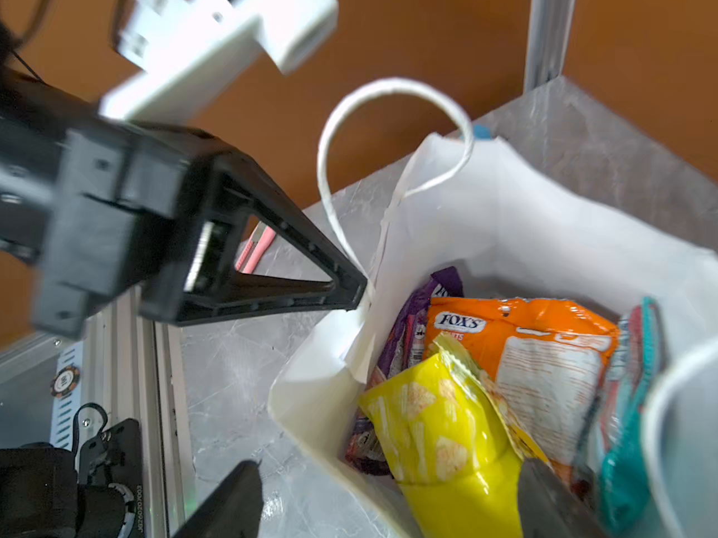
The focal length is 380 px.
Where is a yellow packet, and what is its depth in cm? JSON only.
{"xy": [458, 447], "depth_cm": 19.2}
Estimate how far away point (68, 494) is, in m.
0.330
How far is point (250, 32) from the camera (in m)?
0.136
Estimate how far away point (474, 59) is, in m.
0.588
